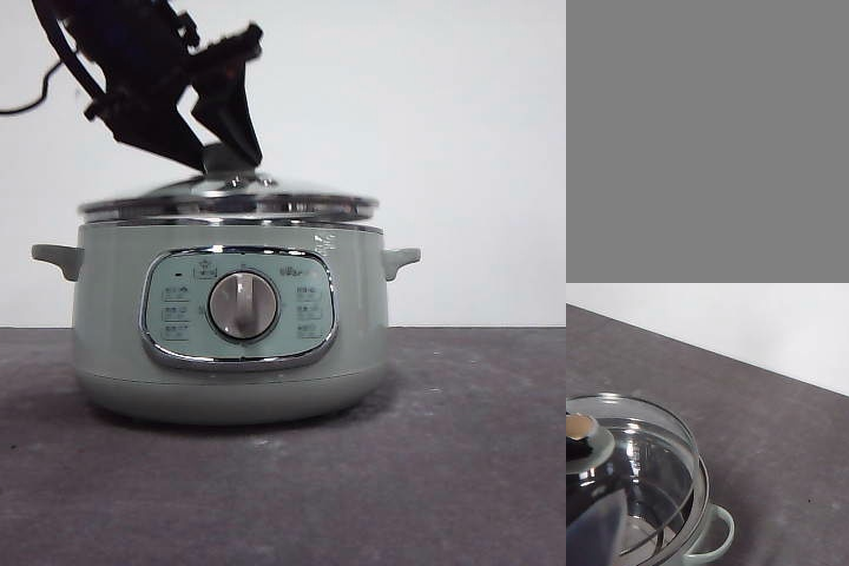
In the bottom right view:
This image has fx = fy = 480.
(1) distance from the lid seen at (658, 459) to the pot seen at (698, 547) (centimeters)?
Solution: They're about 14.0 centimeters apart.
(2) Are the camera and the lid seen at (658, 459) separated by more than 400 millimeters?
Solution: Yep
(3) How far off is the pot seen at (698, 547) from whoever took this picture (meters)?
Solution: Estimated at 0.506 meters.
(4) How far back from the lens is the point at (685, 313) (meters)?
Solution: The camera is 0.967 meters from the point at (685, 313).
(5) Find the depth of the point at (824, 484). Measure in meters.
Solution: 0.731 meters or so.
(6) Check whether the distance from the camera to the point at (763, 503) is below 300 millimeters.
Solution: Nope
